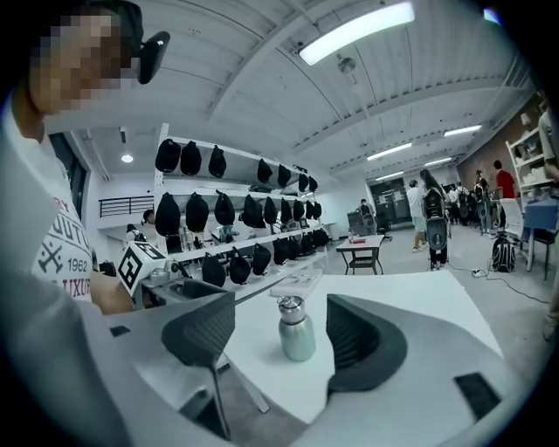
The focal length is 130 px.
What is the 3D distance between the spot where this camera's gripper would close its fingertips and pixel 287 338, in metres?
0.19

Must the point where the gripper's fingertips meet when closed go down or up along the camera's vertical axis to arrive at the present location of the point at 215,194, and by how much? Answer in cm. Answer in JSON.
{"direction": "up", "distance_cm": 30.7}

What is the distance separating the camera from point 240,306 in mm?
500

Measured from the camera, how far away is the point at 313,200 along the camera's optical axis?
1.91m

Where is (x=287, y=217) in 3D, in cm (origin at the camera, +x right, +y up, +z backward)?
(8.5, 11.5, -138.8)

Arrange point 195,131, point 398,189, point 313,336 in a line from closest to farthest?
point 313,336 < point 195,131 < point 398,189

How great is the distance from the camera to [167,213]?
596 millimetres

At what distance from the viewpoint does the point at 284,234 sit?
1.37 meters

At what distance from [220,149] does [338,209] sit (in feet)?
16.24

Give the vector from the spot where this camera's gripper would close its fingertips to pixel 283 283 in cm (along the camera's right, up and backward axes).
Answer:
(2.4, -20.7, -49.8)

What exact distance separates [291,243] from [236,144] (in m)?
2.21

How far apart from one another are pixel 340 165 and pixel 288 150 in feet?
7.20

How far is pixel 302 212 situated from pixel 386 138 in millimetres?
3400

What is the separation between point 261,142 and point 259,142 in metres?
0.04

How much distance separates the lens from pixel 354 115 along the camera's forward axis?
178.5 centimetres

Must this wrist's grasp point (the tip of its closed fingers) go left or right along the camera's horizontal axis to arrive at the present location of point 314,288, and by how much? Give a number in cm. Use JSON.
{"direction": "right", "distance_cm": 15.9}

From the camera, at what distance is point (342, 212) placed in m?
4.91

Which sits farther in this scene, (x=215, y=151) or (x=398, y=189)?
(x=398, y=189)

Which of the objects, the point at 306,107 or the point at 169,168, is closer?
the point at 169,168

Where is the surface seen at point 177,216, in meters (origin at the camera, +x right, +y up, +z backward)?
(-0.580, 0.072, -0.643)

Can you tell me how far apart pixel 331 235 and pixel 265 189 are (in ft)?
14.18

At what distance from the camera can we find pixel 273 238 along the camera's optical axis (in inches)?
49.24

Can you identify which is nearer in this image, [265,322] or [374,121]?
[265,322]

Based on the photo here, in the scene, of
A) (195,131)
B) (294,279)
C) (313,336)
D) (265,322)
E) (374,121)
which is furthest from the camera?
(374,121)

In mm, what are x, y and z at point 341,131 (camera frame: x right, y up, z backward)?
(1174, 1867, -2065)

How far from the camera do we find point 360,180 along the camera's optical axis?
4.47 metres

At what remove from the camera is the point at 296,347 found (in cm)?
20.6
